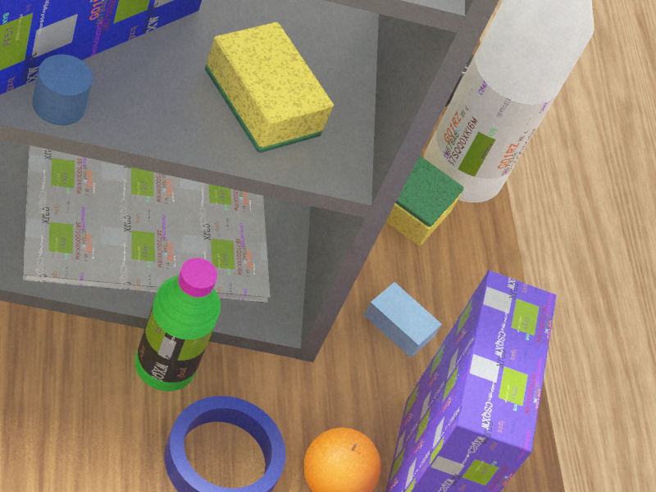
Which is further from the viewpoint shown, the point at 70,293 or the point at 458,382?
the point at 70,293

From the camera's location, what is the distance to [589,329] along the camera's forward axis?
2.734 meters

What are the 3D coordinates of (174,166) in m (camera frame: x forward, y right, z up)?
(1.178, -0.119, 0.061)

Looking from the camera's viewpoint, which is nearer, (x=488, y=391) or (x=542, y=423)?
(x=488, y=391)

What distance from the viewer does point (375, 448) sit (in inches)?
50.83

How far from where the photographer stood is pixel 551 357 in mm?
2672

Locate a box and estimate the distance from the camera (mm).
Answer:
(477, 394), 1150 mm

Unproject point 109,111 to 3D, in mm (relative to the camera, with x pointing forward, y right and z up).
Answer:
(1185, -170, 104)

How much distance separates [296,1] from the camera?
131.7cm

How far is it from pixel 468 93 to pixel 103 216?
37.0 cm

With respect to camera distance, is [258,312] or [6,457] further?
[258,312]

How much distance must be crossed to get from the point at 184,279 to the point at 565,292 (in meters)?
1.641

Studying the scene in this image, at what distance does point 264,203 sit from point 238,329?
14.9cm

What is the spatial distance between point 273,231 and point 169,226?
10.4 centimetres

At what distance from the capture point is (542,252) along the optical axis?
2810 millimetres

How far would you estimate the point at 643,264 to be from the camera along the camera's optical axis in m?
2.863

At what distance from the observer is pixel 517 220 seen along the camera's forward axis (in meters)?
2.841

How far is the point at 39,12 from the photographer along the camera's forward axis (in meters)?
1.117
